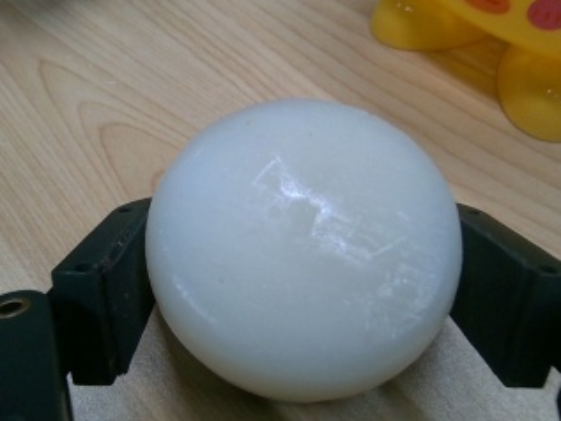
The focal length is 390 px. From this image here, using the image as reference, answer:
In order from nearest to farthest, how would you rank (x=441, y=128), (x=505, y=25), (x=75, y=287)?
(x=75, y=287), (x=505, y=25), (x=441, y=128)

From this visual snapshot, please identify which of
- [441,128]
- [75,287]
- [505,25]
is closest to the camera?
[75,287]

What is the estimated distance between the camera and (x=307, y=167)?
0.242ft

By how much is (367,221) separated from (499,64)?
113 millimetres

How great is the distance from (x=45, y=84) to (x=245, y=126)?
10.5 cm

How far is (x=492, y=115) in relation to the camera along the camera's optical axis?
13.6 cm

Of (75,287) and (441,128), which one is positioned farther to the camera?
(441,128)

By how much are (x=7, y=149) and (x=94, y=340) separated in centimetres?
9.5

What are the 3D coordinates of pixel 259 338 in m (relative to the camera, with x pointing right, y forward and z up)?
(-0.004, 0.063, -0.021)

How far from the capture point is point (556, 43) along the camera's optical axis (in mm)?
104

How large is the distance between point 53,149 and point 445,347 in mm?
132

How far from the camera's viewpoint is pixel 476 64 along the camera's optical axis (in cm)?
14.9

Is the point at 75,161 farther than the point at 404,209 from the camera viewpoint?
Yes

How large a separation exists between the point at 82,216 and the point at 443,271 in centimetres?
9.9

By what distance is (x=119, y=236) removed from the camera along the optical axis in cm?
7.4

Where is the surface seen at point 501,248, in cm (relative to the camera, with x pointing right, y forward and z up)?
(4.1, 7.3, -0.7)

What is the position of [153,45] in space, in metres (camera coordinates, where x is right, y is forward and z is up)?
(-0.051, 0.151, 0.066)

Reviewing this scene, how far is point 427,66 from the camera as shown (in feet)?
0.48

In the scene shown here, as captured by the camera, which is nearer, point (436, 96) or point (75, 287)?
point (75, 287)

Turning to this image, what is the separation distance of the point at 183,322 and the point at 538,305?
2.39 inches

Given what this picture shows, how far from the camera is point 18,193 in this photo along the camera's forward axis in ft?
0.38

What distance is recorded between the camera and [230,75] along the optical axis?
0.14m

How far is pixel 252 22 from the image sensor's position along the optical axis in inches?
6.26
